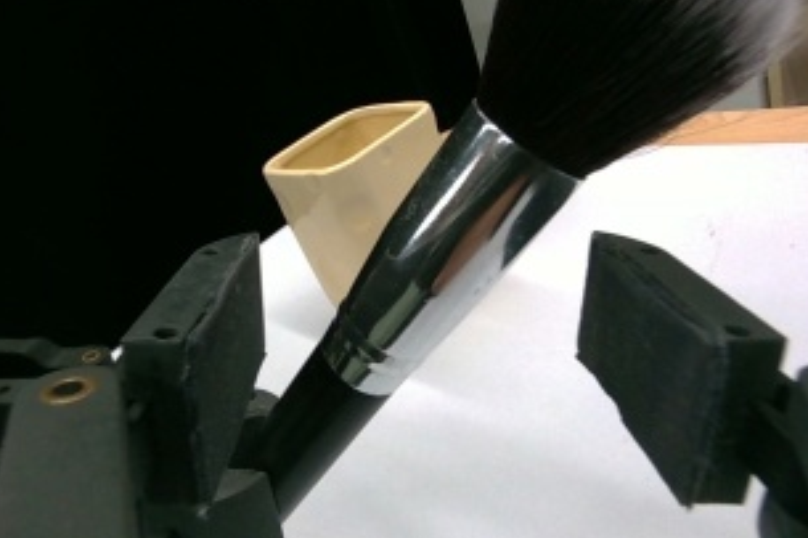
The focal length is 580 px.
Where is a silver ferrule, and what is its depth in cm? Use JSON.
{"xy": [486, 194], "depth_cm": 8.7}
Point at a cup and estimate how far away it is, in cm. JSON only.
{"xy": [343, 176], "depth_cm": 27.5}
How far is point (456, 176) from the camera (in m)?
0.089
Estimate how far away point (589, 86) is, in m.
0.077
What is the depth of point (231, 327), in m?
0.086
